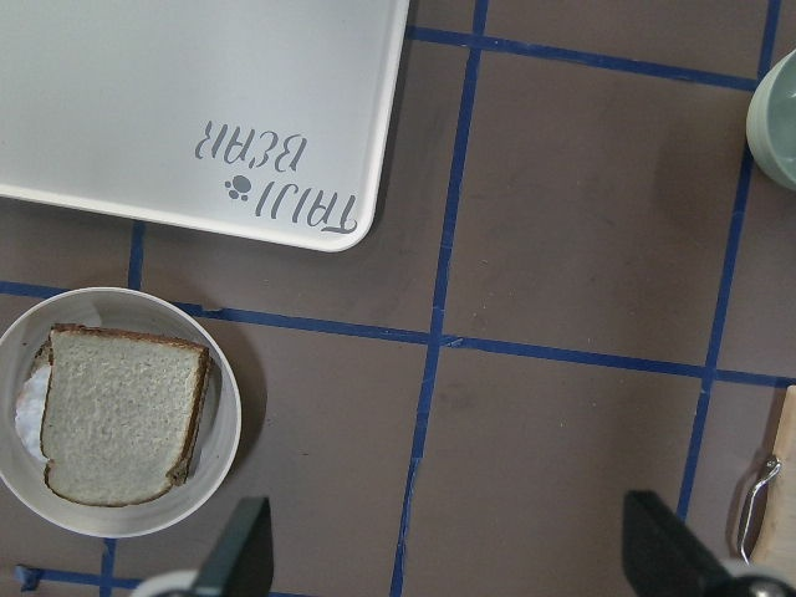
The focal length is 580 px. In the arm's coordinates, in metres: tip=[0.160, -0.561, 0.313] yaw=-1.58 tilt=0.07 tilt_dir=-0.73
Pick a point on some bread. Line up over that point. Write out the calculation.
Bread: pixel (126, 392)
Where the gripper would land: (400, 352)
Offset right in the picture ≈ -0.209 m
Offset up in the picture ≈ -0.020 m
Picture right, in the arm's axes = (cos(yaw), sin(yaw)) = (cos(-1.58), sin(-1.58)) = (-0.009, -1.000)
Picture up, in the arm's axes = (-sin(yaw), cos(yaw)) = (1.000, -0.009)
Move = offset right × picture right + offset up × picture up = -0.209 × (-0.009, -1.000) + (-0.020) × (1.000, -0.009) = (-0.018, 0.209) m
New position = tip + move = (0.160, -0.561) + (-0.018, 0.209) = (0.142, -0.352) m
Distance to move = √((-0.018)² + 0.209²) = 0.210 m
Already lined up (within 0.02 m)? 0.210 ≥ 0.02, so no
